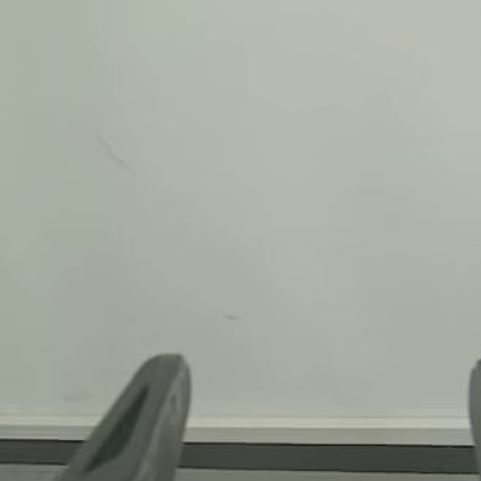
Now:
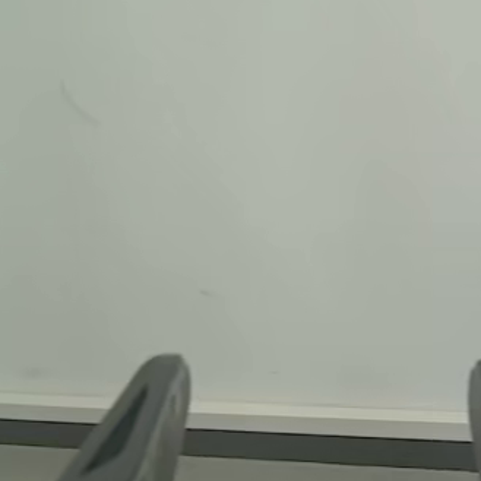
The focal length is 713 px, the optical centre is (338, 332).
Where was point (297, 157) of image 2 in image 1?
[310, 189]
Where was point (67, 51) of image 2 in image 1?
[104, 103]
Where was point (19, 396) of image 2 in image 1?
[56, 418]
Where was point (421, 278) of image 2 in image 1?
[425, 295]
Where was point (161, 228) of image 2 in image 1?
[188, 258]
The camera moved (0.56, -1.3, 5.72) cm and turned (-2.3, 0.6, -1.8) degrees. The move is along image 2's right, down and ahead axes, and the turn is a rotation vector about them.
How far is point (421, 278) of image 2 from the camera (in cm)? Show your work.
Same point in image 1: (425, 295)
Lens distortion: small
Without the rotation = (425, 295) rotated by (2.3, -0.6, 1.8) degrees = (419, 269)
Parallax in y = 269 − 278 = -9 px, too small to triangulate
Estimated depth ≈ 58.8 cm
